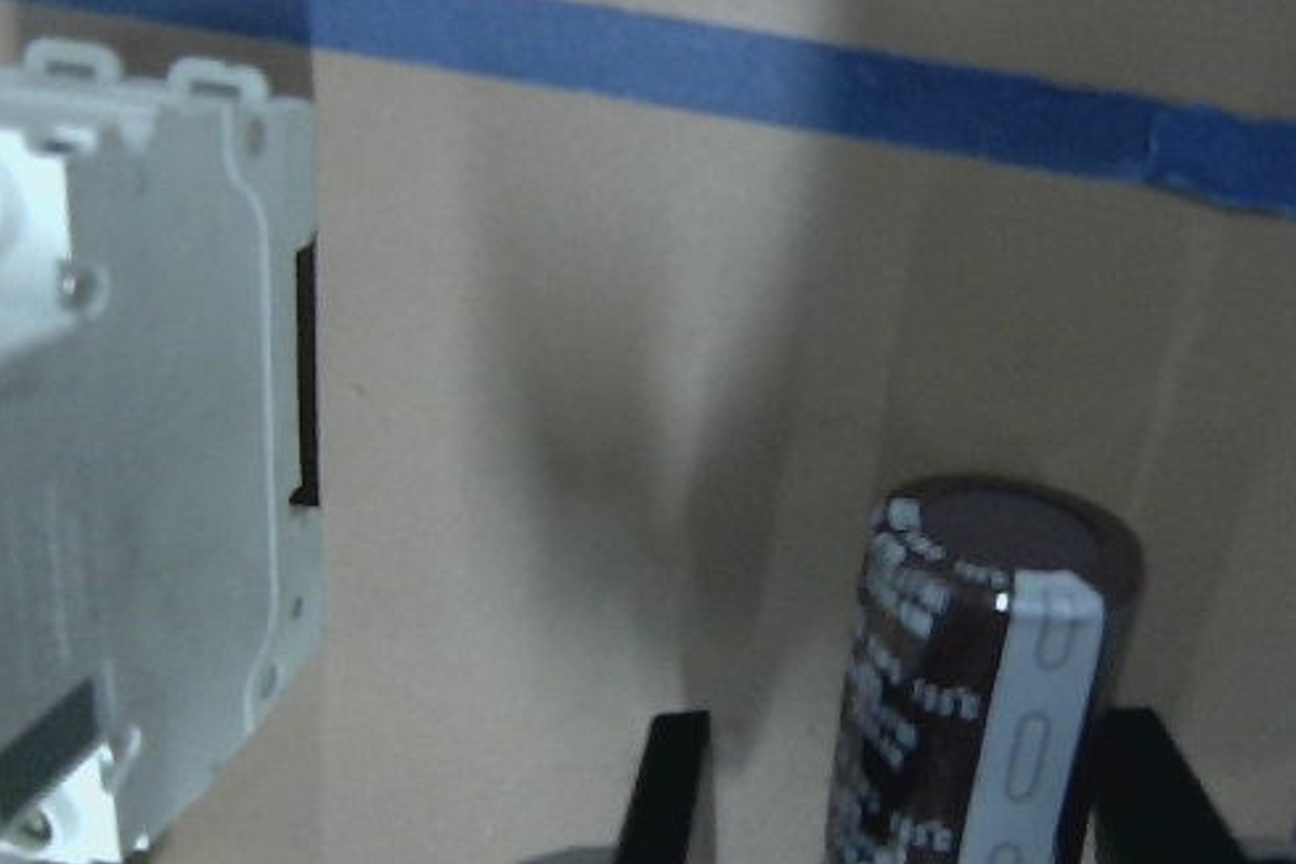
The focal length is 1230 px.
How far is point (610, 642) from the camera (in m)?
0.161
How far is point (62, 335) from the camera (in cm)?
10.7
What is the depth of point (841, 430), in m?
0.148
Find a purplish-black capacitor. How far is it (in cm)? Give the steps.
Pixel: (1000, 587)
Edge pixels: (845, 703), (1086, 755)
Size in pixels = √((1086 - 845)² + (755 - 703)²) = 247 px
True size ≈ 2.6 cm
Distance from the camera = focal length · true size / size in pixels = 1230 · 2.6 / 247 = 12.9 cm
